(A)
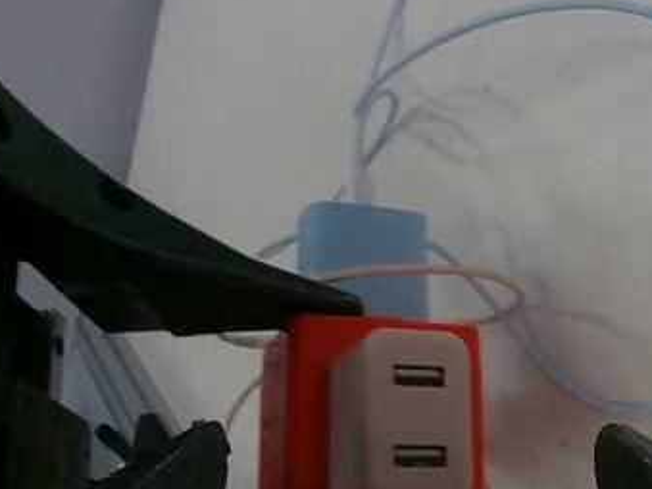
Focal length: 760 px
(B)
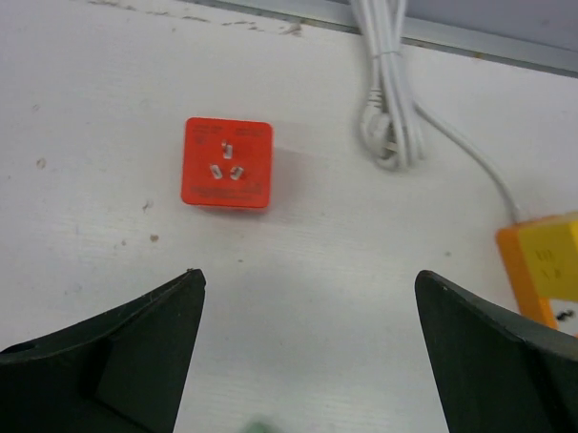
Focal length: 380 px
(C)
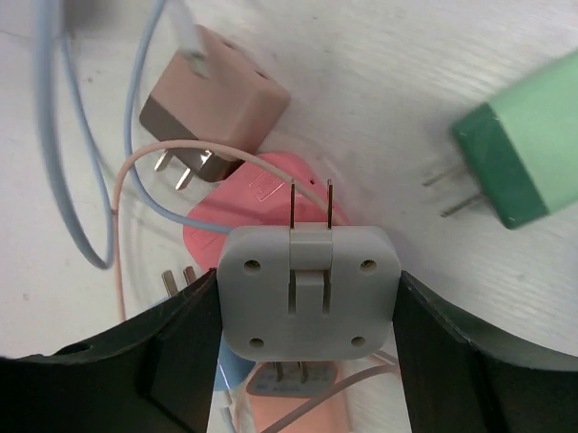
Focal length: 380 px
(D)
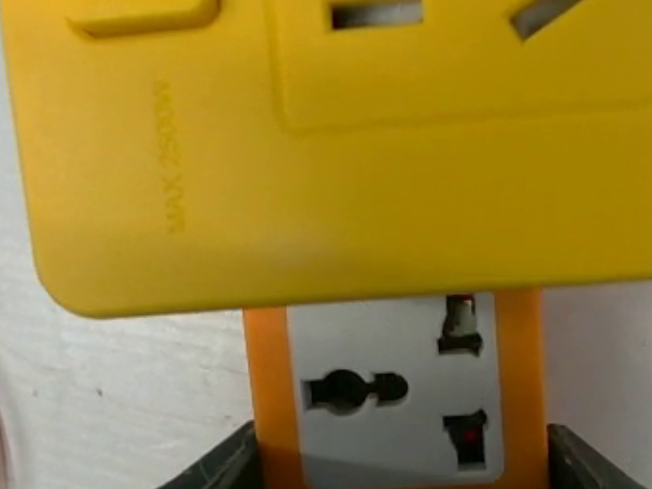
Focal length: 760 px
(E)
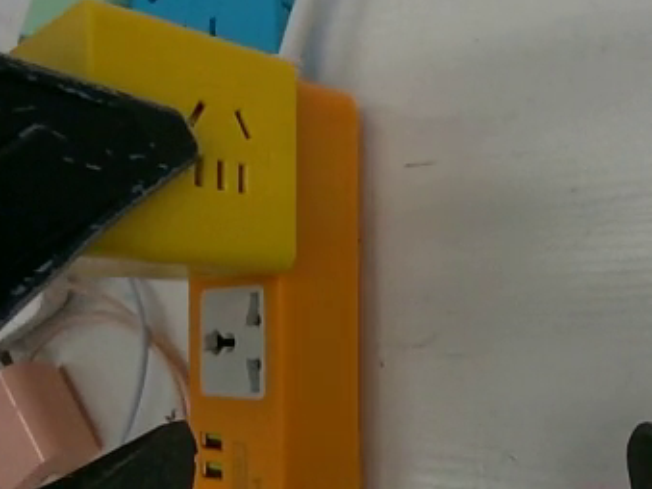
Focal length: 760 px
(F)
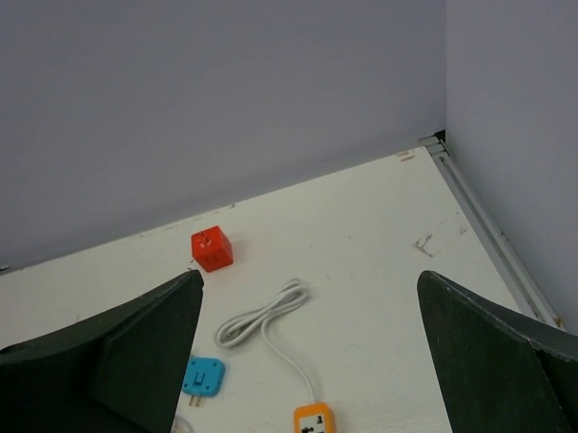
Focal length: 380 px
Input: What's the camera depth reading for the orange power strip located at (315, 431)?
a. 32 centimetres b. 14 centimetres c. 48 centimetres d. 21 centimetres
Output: c. 48 centimetres
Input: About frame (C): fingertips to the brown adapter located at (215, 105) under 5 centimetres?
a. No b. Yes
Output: a. No
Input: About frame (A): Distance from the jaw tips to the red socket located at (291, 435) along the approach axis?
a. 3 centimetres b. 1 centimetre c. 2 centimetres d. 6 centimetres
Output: a. 3 centimetres
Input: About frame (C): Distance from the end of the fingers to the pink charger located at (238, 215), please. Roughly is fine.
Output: 4 centimetres.
